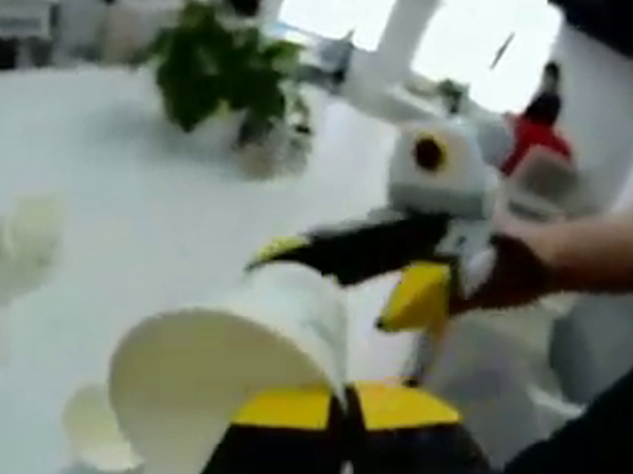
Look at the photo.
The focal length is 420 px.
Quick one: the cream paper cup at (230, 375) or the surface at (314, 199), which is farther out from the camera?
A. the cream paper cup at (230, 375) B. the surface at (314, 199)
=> B
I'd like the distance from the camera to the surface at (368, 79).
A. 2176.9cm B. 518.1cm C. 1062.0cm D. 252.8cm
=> B
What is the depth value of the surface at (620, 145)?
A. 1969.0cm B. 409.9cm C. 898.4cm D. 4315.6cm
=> B
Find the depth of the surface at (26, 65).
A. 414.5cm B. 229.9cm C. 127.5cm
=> B
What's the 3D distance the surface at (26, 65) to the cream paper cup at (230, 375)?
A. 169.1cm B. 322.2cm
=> B
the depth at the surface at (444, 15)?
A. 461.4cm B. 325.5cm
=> A
